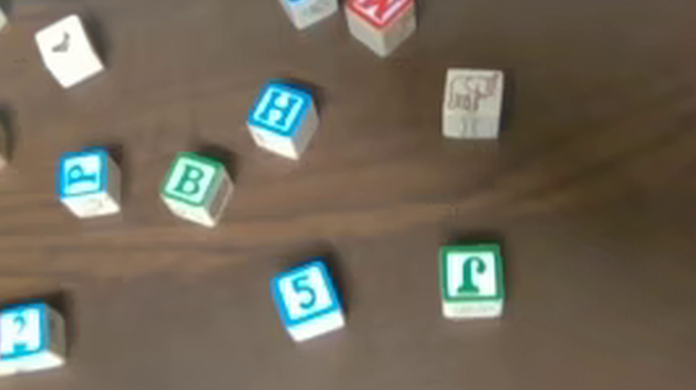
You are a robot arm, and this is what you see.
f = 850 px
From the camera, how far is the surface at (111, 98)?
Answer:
~55.1 cm
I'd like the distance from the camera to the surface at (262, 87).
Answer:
~54.1 cm
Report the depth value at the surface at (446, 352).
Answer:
~46.5 cm
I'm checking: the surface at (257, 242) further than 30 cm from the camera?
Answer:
Yep
